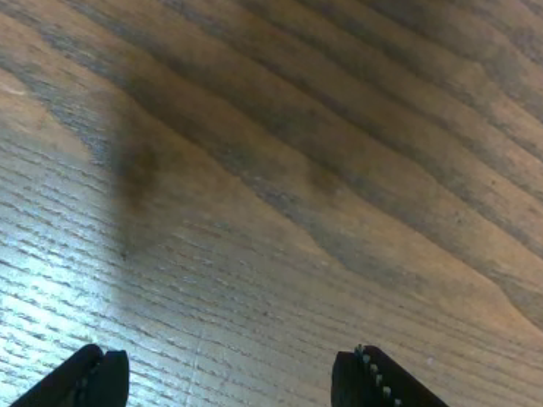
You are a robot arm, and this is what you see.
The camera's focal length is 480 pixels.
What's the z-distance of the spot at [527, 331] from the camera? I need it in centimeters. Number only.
16.2
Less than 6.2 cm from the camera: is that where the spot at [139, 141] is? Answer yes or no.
no
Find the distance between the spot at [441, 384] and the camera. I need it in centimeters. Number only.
15.8
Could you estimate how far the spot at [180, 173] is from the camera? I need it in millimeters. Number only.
129
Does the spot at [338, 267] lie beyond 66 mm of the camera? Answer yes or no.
yes
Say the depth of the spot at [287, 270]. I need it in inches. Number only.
5.5
